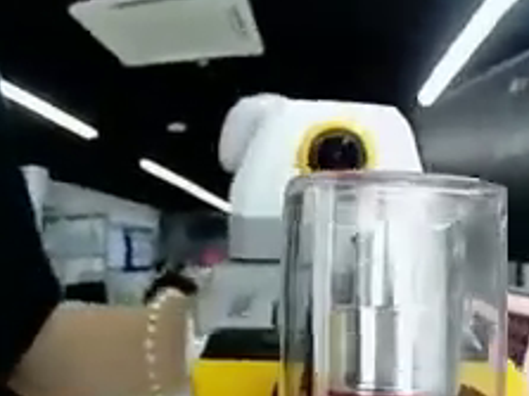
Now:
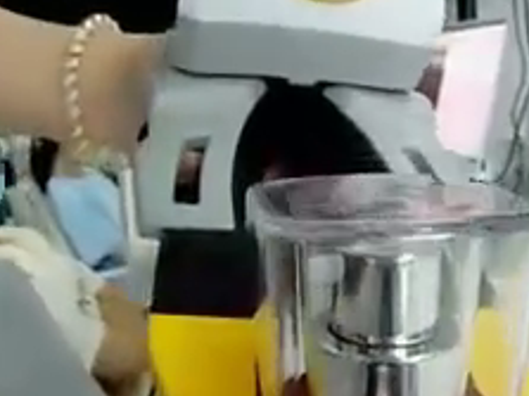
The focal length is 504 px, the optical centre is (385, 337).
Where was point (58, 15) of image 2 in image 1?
[162, 150]
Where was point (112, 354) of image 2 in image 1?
out of view
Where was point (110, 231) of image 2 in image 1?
out of view
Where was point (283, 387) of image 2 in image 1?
moved
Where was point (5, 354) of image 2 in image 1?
out of view
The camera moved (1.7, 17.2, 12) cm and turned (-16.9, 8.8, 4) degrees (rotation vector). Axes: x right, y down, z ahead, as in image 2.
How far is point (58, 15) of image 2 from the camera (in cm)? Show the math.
Match in image 1: (162, 150)
Lens distortion: too large to triangulate
Depth ≈ 333.3 cm
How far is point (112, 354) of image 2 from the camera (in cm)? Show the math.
Match in image 1: out of view, so can't triangulate
Depth ≈ 60.1 cm
